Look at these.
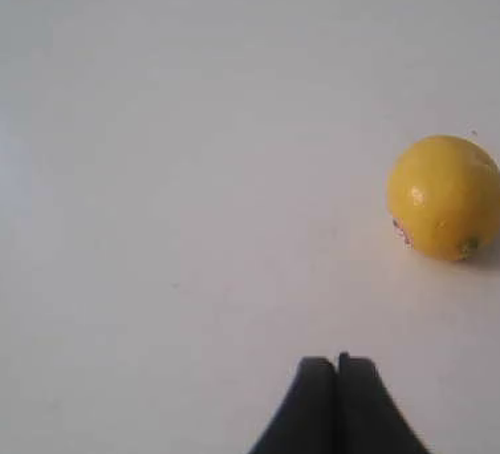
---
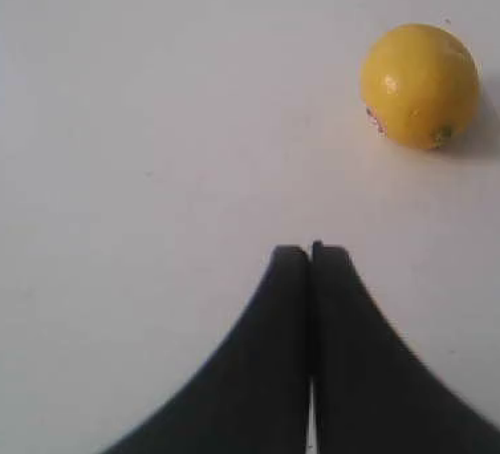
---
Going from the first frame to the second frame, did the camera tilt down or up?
down

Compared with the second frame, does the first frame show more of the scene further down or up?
up

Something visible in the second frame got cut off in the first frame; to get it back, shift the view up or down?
down

